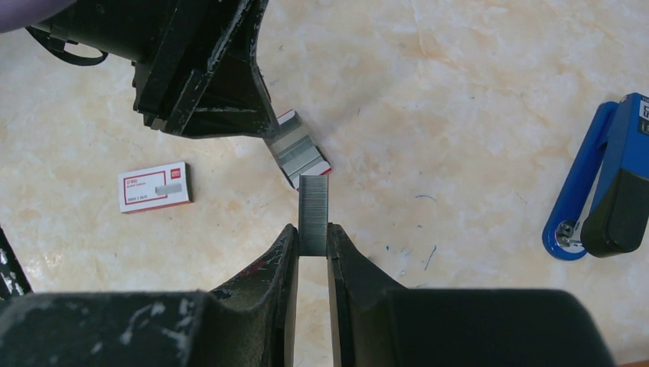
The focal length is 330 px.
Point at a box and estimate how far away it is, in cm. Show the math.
Position in the image: (154, 187)
Edge pixels: (119, 194), (190, 181)
Size in the image = √((190 − 119)² + (194 − 181)²) = 72 px
Actual size ≈ 7.1 cm
Distance from the camera = focal length × actual size / size in the image = 330 × 7.1 / 72 = 32.5 cm
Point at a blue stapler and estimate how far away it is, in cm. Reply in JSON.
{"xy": [614, 149], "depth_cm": 26.6}
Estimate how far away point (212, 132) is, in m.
0.22
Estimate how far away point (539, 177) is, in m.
0.30
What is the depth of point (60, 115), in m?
0.35
